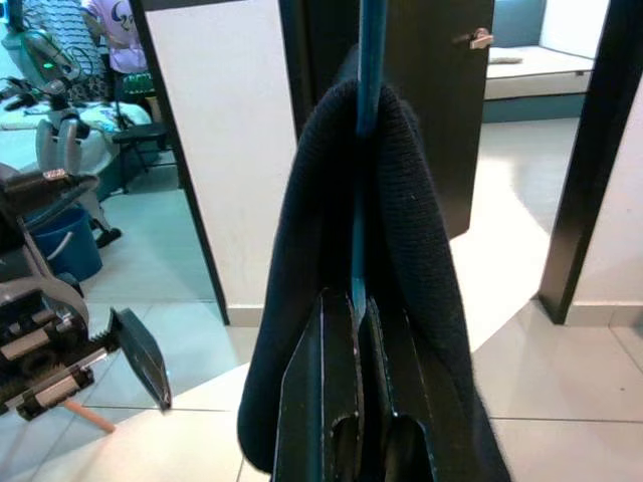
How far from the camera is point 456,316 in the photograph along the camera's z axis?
3.24 inches

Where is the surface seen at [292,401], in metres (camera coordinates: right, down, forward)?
(-0.005, 0.028, 0.066)

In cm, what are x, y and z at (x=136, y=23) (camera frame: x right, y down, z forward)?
(-40.8, -46.0, 88.1)

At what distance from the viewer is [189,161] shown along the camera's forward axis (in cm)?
105.3

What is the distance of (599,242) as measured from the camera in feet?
3.575

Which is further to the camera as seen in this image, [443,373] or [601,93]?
[601,93]

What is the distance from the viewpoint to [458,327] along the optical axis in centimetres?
8.2

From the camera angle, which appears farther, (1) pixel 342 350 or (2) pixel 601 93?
(2) pixel 601 93

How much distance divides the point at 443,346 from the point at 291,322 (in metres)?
0.036

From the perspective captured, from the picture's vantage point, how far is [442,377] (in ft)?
0.230

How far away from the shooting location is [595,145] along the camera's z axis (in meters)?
1.015

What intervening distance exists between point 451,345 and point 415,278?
15 mm

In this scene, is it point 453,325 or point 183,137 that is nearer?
point 453,325

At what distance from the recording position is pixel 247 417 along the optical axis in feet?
0.358

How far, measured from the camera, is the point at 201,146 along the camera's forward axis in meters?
1.026

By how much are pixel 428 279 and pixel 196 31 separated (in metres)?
0.974

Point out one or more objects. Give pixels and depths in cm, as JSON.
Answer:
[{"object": "cloth", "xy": [421, 220], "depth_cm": 8.1}]
